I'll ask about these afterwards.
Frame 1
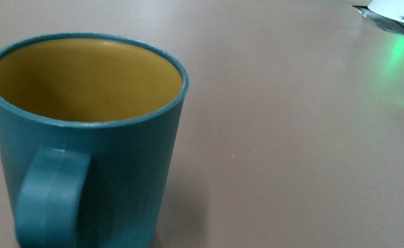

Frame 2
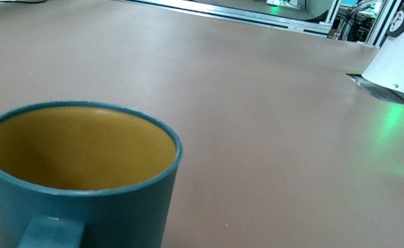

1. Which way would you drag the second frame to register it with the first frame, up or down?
Up
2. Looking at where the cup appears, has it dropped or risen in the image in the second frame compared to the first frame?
Dropped
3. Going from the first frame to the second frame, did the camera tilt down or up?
Up
